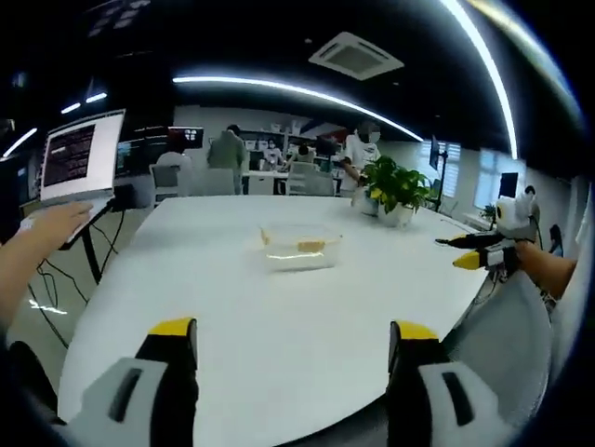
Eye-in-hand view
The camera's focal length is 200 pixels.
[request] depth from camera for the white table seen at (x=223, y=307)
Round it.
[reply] ~29 cm
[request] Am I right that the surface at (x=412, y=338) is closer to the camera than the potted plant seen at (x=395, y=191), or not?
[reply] Yes
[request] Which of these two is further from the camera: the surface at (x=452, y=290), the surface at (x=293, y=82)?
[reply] The surface at (x=293, y=82)
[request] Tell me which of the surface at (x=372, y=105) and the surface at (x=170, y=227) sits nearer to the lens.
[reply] The surface at (x=170, y=227)
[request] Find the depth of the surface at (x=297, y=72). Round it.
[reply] ~304 cm
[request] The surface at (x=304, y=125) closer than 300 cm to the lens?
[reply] No
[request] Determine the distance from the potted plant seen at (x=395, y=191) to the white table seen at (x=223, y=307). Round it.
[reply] ~84 cm
